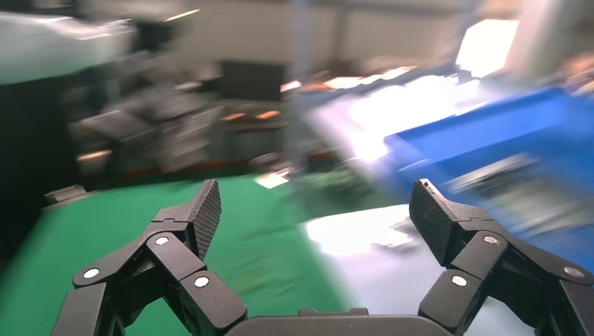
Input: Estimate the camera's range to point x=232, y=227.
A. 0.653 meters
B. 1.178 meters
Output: A.
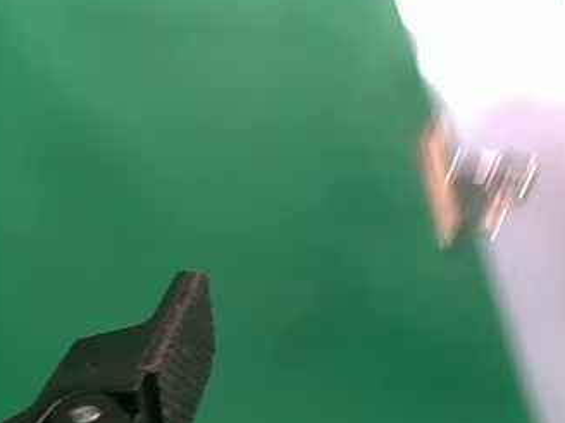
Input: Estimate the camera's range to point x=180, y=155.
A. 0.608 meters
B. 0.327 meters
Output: B.
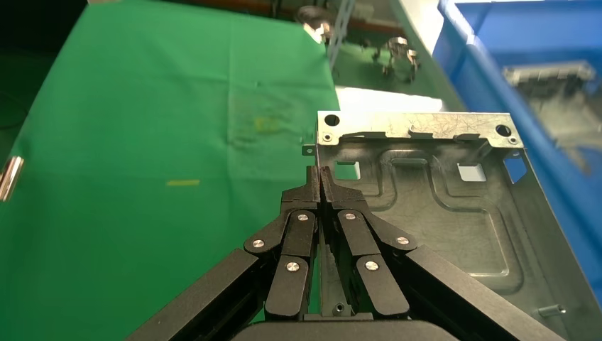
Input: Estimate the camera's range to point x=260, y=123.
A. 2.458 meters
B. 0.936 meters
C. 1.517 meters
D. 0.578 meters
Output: D.
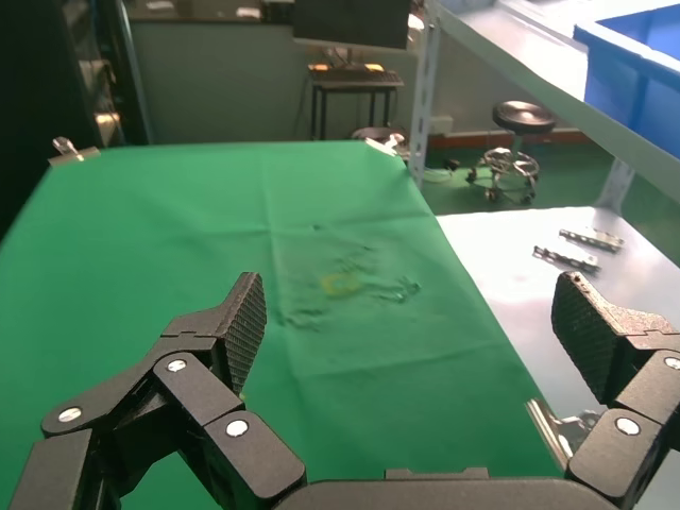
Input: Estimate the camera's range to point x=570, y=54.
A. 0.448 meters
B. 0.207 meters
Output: A.
